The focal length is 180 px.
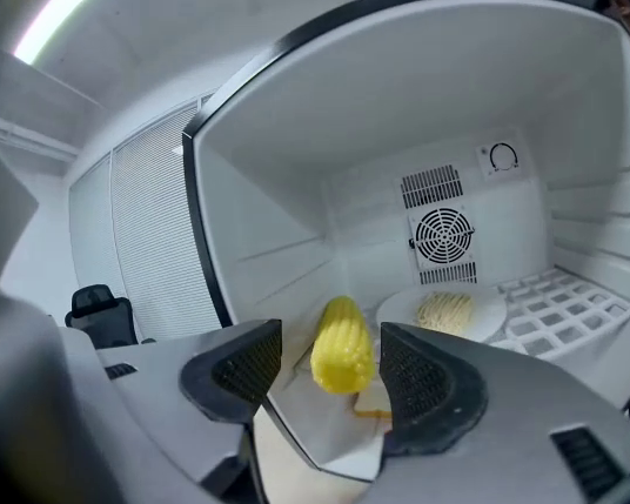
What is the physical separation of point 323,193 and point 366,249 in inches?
4.50

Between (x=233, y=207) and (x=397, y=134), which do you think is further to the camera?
(x=397, y=134)

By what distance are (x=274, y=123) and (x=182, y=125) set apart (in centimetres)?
171.7

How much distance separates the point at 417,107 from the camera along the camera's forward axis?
11.8cm

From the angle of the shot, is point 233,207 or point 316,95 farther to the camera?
point 233,207

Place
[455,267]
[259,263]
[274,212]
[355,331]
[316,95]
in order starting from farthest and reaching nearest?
1. [455,267]
2. [274,212]
3. [259,263]
4. [355,331]
5. [316,95]

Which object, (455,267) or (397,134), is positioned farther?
(455,267)

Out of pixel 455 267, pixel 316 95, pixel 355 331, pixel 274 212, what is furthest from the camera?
pixel 455 267

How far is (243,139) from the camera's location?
128mm

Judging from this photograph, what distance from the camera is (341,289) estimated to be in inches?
11.61

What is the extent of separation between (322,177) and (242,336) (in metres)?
0.246

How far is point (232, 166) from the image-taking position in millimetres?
143

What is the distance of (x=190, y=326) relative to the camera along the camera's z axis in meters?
1.264

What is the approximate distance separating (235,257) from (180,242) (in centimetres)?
141.6

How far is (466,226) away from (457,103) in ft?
0.525

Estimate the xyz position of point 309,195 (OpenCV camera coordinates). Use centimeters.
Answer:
(-0.8, -8.1, 24.8)

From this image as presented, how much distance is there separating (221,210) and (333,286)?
19.8cm

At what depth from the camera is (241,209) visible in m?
0.153

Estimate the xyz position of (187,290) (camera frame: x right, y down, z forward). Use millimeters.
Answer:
(-988, 311, 1228)

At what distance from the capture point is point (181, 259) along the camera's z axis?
3.938 feet

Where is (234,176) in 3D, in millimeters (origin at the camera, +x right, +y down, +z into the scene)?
(-74, -67, 146)

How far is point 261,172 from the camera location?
169 millimetres

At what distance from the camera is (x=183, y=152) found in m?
0.130
